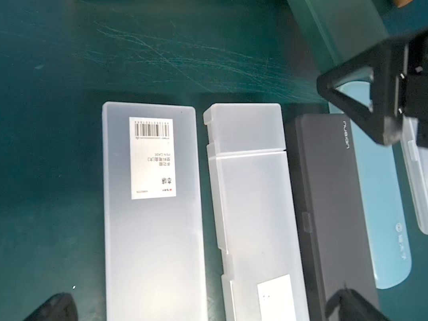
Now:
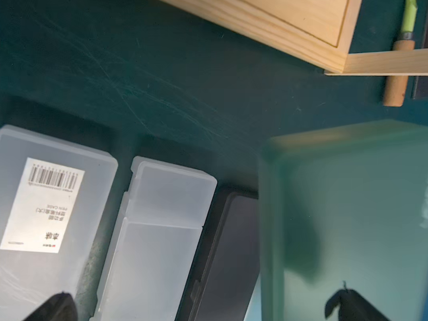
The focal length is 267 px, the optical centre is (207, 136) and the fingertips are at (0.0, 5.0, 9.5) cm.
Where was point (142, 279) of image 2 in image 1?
[254, 212]
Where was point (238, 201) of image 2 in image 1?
[307, 119]
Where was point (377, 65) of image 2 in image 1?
out of view
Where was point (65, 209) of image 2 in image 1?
[169, 154]
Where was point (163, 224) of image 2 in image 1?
[250, 154]
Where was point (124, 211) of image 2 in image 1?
[213, 154]
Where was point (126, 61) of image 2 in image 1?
[170, 40]
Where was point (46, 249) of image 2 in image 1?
[166, 194]
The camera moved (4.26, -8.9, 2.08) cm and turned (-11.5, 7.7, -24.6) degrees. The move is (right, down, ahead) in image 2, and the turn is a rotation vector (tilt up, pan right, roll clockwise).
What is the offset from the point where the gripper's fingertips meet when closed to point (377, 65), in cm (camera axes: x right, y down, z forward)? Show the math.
Same point in image 1: out of view, so can't triangulate
Depth: about 25.1 cm
Right of the camera: about 16.0 cm
Down from the camera: about -6.2 cm
Offset = (right, down, depth) - fingertips = (16.0, -6.2, 25.1) - (0.0, 5.0, 9.5) = (16.0, -11.2, 15.6) cm
Between the fingers? no
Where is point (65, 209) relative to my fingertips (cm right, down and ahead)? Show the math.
Same point in image 1: (169, 154)
Lens distortion: small
With the camera's turn undone = (169, 154) rotated by (11.5, -7.7, 24.6) degrees = (139, 75)
Disparity in y = 75 - 209 = -134 px
Pixels from centre = 75 - 136 = -61 px
Depth = (focal length * move down - pixels from centre * move ahead) / disparity = (267 * (-8.9) - (-61) * 2.08) / (-134) = (-2376.3 - (-126.88)) / (-134) = -2249.42 / (-134) = 16.8 cm
Right of the camera: about -8.9 cm
Down from the camera: about 4.3 cm
Offset = (right, down, depth) - fingertips = (-8.9, 4.3, 16.8) - (0.0, 5.0, 9.5) = (-8.9, -0.7, 7.3) cm
Between the fingers? no
